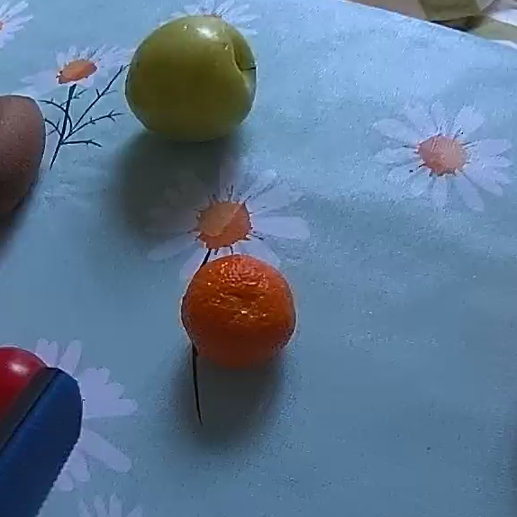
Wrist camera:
The green apple at pixel column 193, row 76 has a width of five centimetres.
The range from the camera to the green apple at pixel column 193, row 76 is twenty-one centimetres.
